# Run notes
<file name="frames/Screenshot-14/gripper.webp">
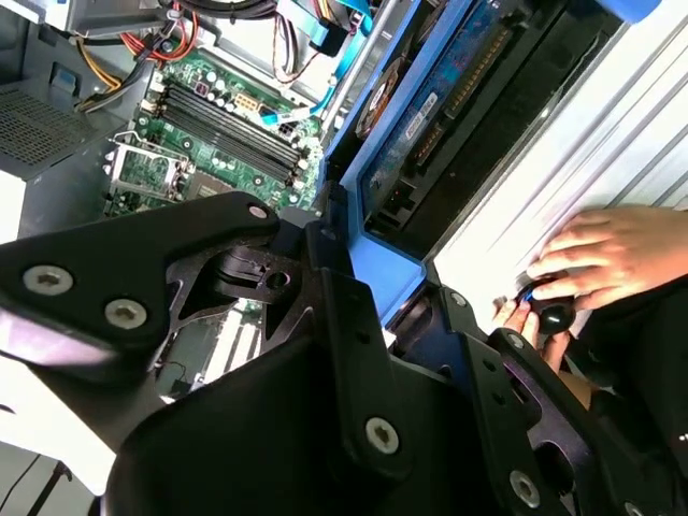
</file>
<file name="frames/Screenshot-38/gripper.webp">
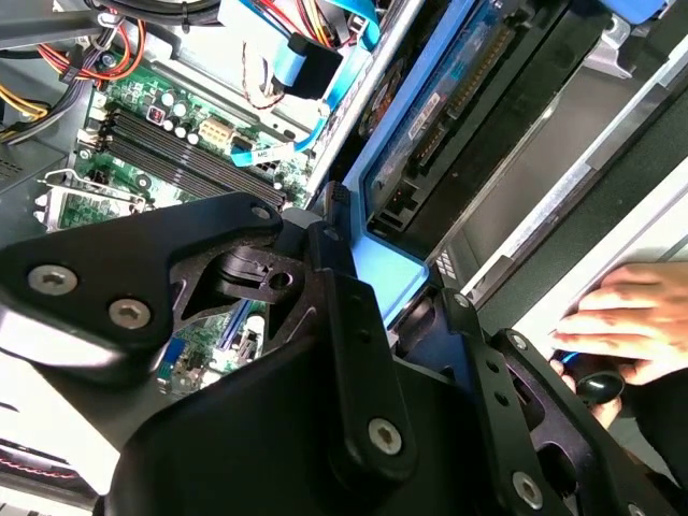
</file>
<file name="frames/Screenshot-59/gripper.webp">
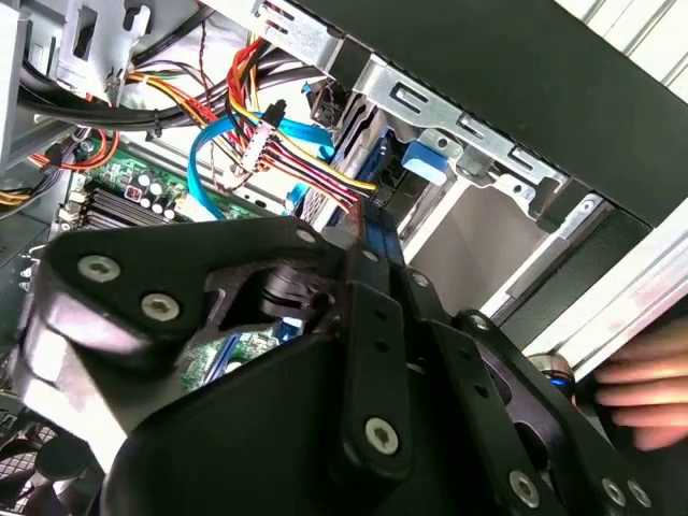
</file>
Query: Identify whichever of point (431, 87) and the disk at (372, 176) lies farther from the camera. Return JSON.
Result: {"result": "disk at (372, 176)"}
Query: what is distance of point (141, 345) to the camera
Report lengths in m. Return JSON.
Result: {"result_m": 0.066}
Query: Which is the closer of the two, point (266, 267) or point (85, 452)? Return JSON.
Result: {"result": "point (266, 267)"}
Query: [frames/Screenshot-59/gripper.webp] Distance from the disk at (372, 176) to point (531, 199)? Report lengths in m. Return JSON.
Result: {"result_m": 0.063}
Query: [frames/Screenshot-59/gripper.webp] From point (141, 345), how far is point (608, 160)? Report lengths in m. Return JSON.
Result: {"result_m": 0.151}
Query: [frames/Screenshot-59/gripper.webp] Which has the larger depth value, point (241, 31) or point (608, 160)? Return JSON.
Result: {"result": "point (241, 31)"}
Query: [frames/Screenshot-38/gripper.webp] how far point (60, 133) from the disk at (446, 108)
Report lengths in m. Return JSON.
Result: {"result_m": 0.309}
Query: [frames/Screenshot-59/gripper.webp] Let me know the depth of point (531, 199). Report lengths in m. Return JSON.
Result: {"result_m": 0.166}
